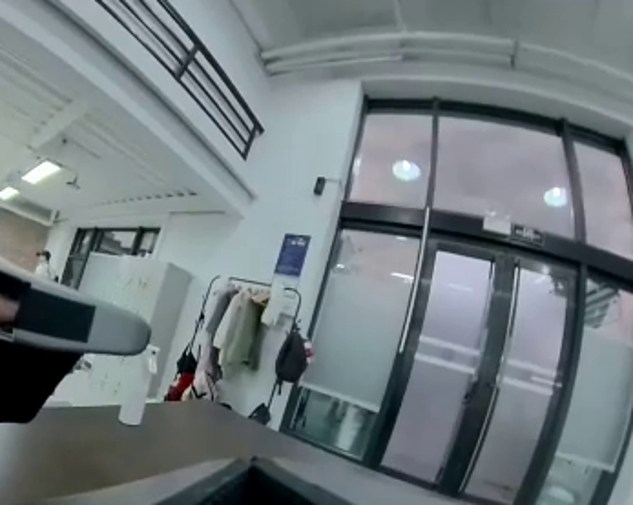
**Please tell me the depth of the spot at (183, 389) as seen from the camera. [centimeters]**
216 centimeters.

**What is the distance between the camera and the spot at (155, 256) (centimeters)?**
345 centimeters.

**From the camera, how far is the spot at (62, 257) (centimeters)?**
454 centimeters.

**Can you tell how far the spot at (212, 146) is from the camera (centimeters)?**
252 centimeters.

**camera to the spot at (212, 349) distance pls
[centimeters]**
225 centimeters.

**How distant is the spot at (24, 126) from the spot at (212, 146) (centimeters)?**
236 centimeters.

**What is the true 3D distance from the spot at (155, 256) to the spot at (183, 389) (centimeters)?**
207 centimeters.

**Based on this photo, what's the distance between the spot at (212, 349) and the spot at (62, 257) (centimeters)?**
517 centimeters.

